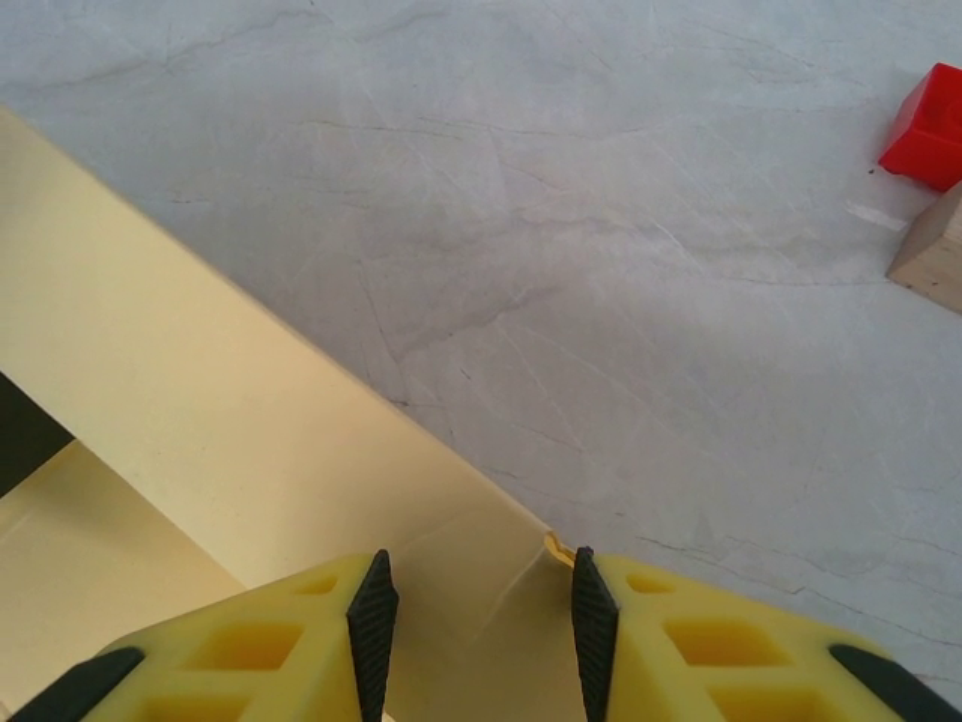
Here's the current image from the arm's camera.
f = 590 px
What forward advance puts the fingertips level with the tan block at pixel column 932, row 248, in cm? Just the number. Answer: 12
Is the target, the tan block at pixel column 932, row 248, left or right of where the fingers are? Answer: right
